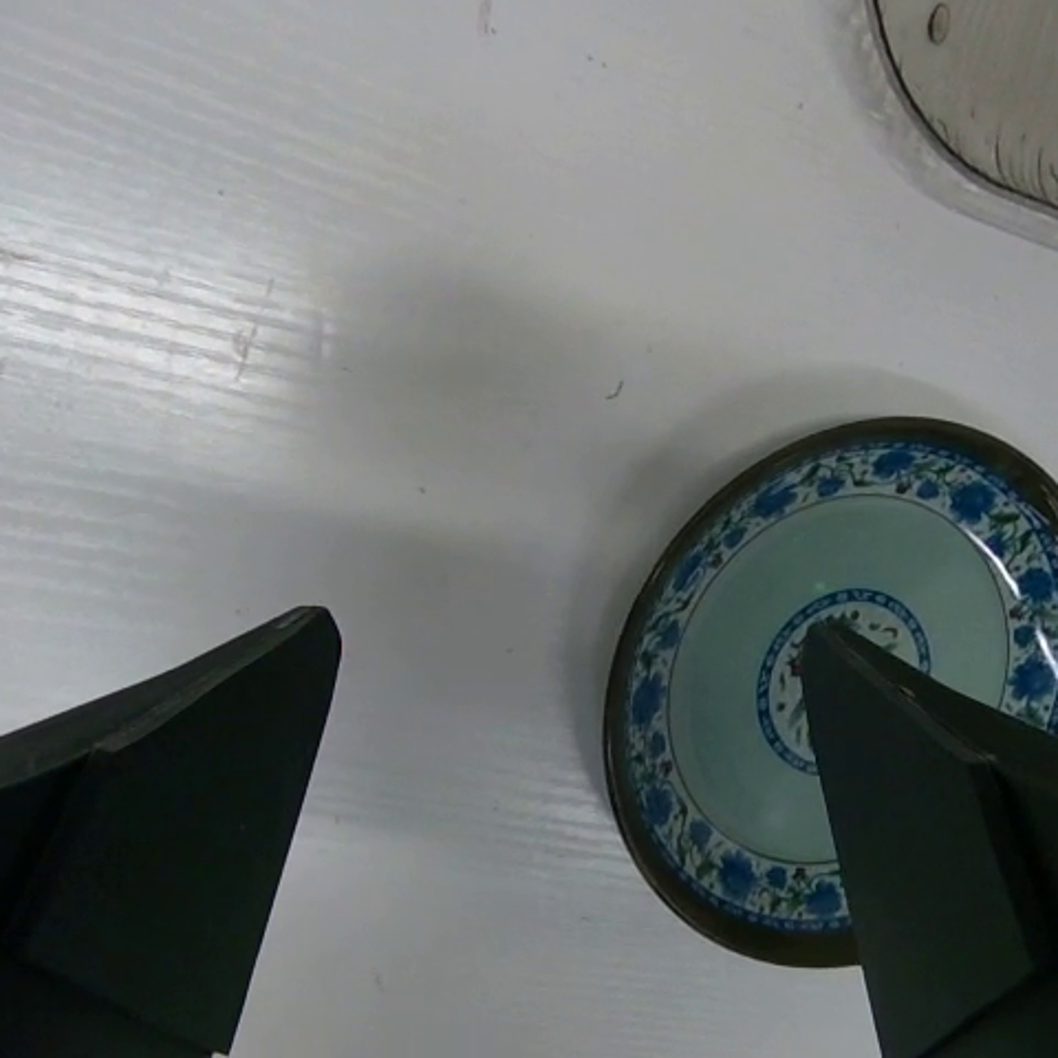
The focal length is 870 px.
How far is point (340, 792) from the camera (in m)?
0.208
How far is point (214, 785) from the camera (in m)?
0.106
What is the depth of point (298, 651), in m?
0.135
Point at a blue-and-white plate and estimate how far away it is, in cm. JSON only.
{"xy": [915, 530], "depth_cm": 23.3}
